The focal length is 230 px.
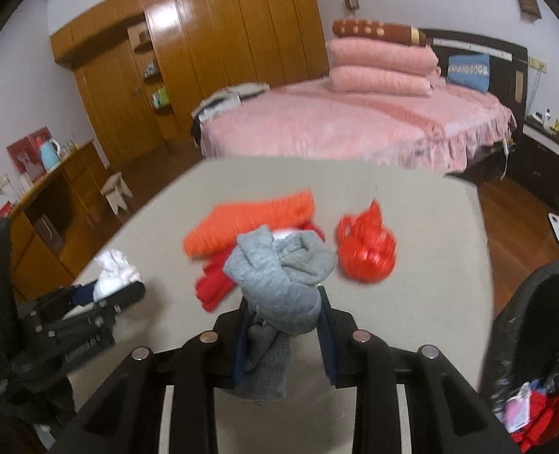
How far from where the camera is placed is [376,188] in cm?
31.4

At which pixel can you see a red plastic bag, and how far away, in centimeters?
(367, 248), 19.2 centimeters

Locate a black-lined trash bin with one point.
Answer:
(541, 339)

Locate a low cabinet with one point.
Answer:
[50, 203]

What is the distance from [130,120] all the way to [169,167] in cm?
140.8

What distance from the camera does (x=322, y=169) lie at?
381 millimetres

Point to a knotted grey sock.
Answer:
(280, 278)

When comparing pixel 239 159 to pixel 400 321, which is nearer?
pixel 400 321

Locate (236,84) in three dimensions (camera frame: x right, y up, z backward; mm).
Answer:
(-577, 1879, -2613)

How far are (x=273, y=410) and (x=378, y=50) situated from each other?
1419mm

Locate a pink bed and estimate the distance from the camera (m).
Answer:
(352,127), 0.672 m

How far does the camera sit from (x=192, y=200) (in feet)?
1.299

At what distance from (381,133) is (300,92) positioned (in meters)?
0.957

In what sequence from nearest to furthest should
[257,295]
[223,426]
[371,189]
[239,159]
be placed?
[257,295] < [223,426] < [371,189] < [239,159]

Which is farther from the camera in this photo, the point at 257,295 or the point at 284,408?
the point at 284,408

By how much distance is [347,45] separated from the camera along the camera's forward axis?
94.1 centimetres

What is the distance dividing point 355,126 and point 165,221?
0.629 meters

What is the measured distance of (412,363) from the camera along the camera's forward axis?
61mm

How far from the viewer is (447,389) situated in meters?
0.044

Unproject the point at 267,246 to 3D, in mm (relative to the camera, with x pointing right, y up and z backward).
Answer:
(-5, -7, -89)

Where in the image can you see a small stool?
(116, 192)

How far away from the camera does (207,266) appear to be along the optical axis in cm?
23.1

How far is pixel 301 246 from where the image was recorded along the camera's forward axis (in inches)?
3.51
